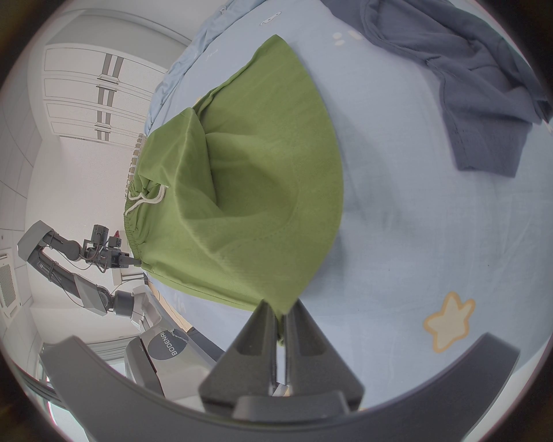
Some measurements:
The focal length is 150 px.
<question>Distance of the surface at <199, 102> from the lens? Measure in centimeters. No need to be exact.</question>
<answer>approx. 17 cm</answer>
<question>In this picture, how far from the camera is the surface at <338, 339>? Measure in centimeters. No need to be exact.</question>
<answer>approx. 8 cm</answer>
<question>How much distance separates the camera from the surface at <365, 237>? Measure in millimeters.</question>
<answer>approx. 75 mm</answer>
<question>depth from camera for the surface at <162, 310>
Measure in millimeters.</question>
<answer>approx. 276 mm</answer>
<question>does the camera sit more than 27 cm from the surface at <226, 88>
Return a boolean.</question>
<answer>false</answer>
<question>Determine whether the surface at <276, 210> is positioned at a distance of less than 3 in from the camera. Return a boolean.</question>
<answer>false</answer>
